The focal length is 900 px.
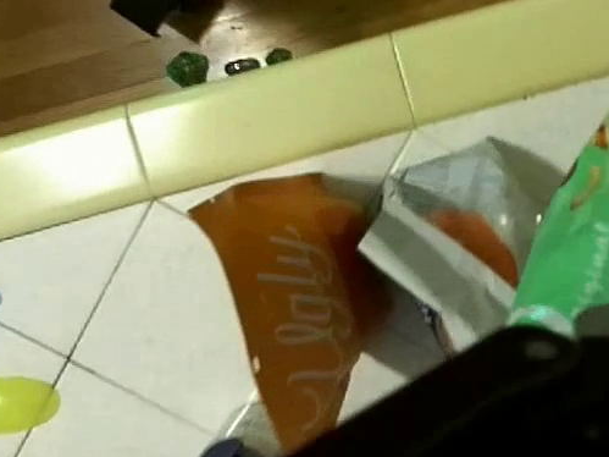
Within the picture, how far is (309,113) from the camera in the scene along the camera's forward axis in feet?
1.698

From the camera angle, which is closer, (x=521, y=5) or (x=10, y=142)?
(x=521, y=5)

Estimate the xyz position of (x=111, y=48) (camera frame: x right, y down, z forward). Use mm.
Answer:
(-280, -272, 1430)

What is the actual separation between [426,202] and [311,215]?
6.9cm

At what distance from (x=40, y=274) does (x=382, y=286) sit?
19.6cm

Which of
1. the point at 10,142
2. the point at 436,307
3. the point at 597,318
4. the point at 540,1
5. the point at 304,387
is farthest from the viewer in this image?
the point at 10,142

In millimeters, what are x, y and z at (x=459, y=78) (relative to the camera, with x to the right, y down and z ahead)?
(88, -86, 503)

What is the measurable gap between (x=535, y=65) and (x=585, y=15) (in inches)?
1.59

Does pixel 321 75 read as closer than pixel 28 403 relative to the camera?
Yes

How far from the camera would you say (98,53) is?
1.434 meters

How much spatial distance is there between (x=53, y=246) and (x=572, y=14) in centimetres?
32.5

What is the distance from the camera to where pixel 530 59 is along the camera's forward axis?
49.5cm

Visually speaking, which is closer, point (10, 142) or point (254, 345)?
point (254, 345)

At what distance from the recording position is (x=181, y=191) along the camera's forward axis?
53.7 centimetres

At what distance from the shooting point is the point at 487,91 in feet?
1.646

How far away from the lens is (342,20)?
54.54 inches

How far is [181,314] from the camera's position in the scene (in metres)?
0.552

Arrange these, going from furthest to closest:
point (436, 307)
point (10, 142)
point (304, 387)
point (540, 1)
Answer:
point (10, 142) → point (540, 1) → point (304, 387) → point (436, 307)

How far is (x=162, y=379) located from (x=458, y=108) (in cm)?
23.6

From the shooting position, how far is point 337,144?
51.9 centimetres

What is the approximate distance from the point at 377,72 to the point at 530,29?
3.55 inches

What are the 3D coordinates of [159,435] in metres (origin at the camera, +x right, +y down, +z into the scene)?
(-0.082, 0.122, 0.566)

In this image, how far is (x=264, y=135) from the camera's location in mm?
523
